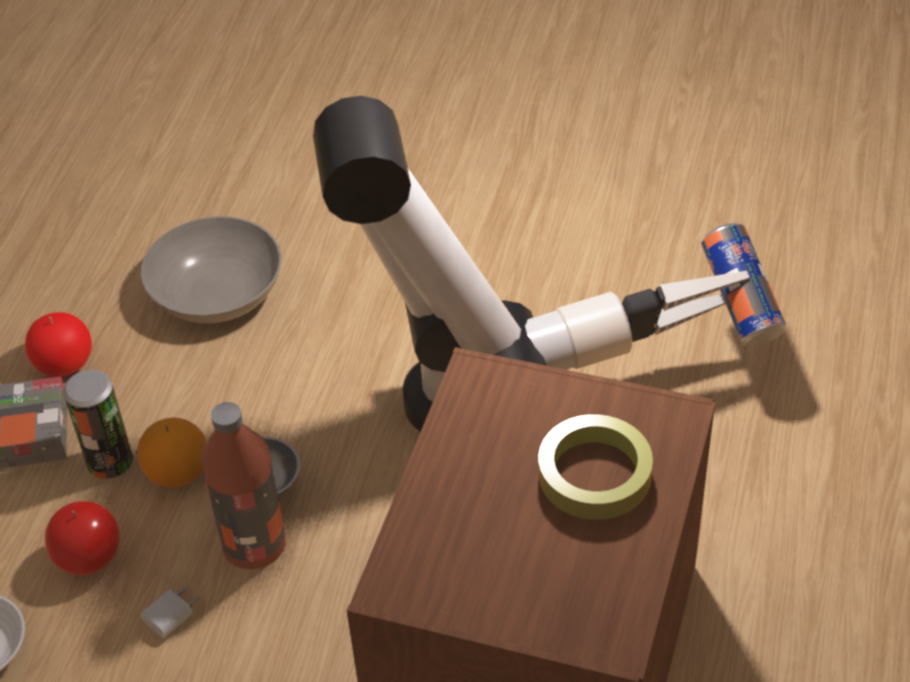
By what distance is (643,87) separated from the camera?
2293 mm

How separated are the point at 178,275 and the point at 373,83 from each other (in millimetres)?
452

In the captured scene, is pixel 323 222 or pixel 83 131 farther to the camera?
pixel 83 131

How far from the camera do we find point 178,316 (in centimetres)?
197.2

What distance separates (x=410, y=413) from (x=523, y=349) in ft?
0.592

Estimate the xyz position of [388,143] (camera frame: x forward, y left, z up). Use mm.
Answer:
(1578, 65, 191)

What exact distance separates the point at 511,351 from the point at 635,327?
0.153 metres

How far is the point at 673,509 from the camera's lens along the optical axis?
4.791 feet

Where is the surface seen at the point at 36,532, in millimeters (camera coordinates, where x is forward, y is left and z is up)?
(1804, 462, -212)

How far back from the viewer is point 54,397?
1888mm

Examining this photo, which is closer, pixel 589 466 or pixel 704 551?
pixel 589 466

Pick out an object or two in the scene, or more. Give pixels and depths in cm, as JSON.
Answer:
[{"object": "bottle", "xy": [243, 491], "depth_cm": 166.1}, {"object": "charger", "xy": [168, 612], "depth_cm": 170.3}]

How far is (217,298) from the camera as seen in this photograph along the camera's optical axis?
2.035 meters

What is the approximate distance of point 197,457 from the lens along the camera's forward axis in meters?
1.805

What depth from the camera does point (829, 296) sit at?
2.004 metres

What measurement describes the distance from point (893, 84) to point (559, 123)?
18.57 inches

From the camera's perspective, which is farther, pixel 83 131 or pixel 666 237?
pixel 83 131

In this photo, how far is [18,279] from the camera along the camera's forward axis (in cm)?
207.7
